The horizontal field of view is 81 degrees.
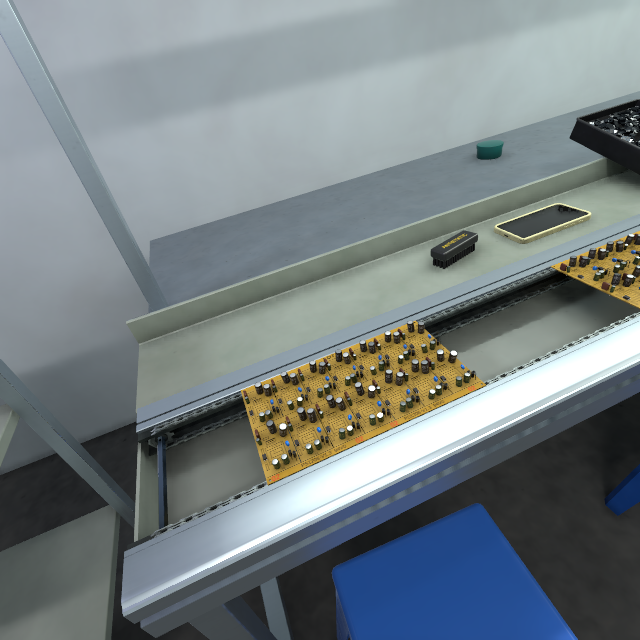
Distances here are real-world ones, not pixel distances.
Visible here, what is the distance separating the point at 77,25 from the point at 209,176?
44.9 cm

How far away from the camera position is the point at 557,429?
1.435ft

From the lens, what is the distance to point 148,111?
1.043 m

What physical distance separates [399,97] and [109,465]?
1.685 metres

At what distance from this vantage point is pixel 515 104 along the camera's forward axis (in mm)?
1437

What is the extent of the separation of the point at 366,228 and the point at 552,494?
0.898 metres

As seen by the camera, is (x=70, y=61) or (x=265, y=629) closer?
(x=265, y=629)

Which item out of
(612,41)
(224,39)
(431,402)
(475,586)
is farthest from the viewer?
(612,41)

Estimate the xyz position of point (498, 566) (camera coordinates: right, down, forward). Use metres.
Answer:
(0.264, 0.365, 0.552)

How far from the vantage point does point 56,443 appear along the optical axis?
612 millimetres

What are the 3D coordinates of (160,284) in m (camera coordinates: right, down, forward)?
(-0.384, -0.086, 0.898)

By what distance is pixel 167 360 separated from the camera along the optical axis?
59.7cm

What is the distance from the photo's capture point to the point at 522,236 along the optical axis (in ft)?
2.252

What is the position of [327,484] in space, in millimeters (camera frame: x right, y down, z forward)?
(7, 164, 372)

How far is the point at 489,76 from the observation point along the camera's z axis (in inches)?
52.89

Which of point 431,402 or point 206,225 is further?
point 206,225

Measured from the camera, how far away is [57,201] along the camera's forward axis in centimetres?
107.3

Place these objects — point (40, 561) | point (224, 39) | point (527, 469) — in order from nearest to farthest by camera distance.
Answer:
point (40, 561), point (224, 39), point (527, 469)

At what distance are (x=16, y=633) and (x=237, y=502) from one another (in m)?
0.560

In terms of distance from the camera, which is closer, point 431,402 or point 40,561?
point 431,402

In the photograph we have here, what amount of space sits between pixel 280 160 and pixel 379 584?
1.166m

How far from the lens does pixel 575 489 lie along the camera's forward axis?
1039mm

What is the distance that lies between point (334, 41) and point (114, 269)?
0.986m
